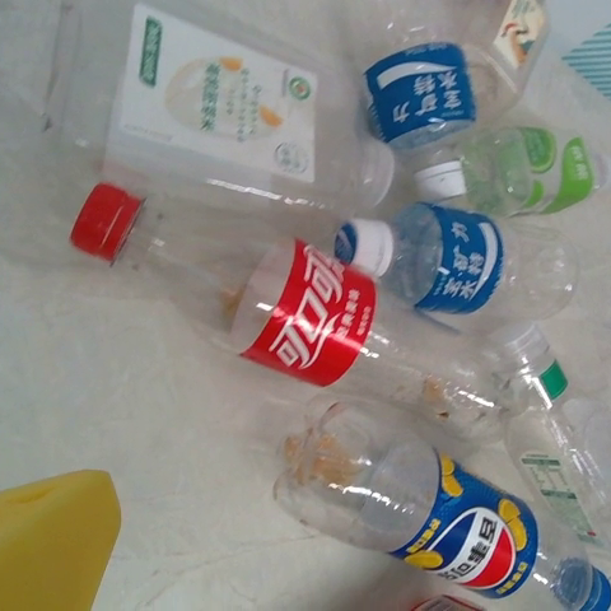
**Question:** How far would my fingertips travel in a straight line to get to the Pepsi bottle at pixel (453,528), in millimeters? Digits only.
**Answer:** 165

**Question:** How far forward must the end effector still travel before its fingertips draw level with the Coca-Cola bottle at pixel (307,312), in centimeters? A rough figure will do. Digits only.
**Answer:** 12

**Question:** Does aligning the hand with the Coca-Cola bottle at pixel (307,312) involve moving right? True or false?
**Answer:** False.

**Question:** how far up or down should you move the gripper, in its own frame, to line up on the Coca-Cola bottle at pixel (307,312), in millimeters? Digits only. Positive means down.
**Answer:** 24

